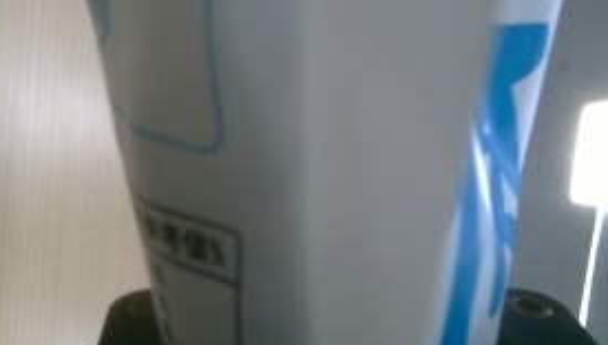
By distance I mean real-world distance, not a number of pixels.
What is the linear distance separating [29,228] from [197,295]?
8.89 inches

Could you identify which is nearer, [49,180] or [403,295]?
[403,295]

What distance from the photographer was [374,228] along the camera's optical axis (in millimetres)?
49

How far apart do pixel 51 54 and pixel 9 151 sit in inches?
2.40

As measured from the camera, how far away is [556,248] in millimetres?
1602

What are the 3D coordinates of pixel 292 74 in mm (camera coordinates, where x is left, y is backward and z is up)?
(1, -44, 9)

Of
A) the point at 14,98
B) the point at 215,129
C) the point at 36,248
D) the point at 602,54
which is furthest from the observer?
the point at 602,54

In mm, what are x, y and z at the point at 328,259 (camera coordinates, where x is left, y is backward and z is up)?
(-2, -49, -9)

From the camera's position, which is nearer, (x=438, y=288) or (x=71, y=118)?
(x=438, y=288)

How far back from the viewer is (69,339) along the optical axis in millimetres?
301

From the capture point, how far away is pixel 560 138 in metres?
1.56

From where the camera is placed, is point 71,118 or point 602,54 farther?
point 602,54

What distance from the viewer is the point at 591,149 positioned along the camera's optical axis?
4.593ft

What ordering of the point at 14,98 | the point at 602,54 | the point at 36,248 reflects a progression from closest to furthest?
the point at 14,98 < the point at 36,248 < the point at 602,54

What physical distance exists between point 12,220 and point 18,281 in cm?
3.5

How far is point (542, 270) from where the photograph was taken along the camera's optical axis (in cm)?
161.7

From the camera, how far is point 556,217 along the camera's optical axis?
158.6 centimetres

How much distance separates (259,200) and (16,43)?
21.3 cm

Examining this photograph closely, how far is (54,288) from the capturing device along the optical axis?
0.889 feet

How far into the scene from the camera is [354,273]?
50 mm

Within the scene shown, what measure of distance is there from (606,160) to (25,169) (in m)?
1.53

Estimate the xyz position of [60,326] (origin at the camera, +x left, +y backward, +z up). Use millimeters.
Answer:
(153, -286, -97)
